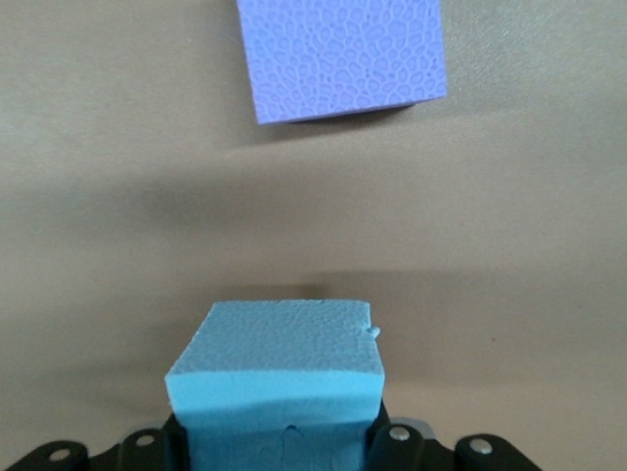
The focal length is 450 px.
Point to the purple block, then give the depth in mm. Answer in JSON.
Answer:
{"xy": [338, 38], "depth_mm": 125}

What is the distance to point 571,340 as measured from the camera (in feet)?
0.676

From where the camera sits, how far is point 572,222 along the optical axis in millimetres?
193

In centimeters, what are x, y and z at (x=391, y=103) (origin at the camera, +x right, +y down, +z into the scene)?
(2.2, -3.8, 12.7)

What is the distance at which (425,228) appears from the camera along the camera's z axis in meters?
0.197

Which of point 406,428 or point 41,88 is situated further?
point 41,88

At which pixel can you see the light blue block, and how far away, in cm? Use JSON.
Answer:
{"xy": [275, 401], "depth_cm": 11.5}

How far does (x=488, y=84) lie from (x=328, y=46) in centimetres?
8.7

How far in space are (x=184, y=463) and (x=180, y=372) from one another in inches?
1.29

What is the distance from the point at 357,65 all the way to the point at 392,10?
17 millimetres

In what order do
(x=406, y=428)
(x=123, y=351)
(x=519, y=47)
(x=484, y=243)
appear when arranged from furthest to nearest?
(x=123, y=351) > (x=484, y=243) > (x=519, y=47) > (x=406, y=428)

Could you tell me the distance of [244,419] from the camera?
11.7 centimetres

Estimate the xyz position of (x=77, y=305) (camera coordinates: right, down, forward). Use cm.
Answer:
(-11.4, 3.4, 21.5)

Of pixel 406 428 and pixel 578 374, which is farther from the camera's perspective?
pixel 578 374

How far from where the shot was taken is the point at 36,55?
0.613 ft

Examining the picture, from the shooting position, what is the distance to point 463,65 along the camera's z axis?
18.0 centimetres

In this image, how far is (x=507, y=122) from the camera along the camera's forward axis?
18.4 centimetres

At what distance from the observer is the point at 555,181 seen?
0.189 m

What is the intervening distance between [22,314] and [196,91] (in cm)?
14.0
